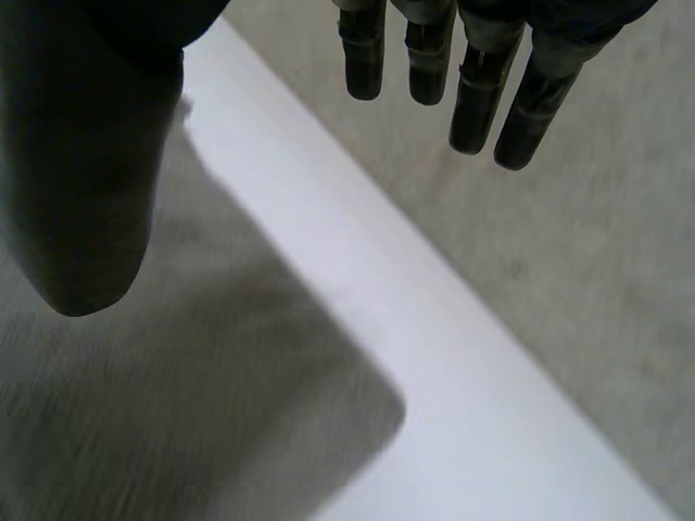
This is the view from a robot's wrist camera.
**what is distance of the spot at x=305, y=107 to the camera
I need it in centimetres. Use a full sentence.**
Relative to the camera, the spot at x=305, y=107 sits at a depth of 73.5 cm.

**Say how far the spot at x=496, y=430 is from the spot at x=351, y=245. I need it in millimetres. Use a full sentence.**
distance from the spot at x=496, y=430 to the spot at x=351, y=245 is roughly 269 mm

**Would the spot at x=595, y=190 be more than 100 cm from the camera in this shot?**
No.

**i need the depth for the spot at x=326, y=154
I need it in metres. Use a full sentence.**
Measured from the camera, the spot at x=326, y=154 is 0.656 m away.

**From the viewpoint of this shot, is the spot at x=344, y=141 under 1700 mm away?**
Yes.

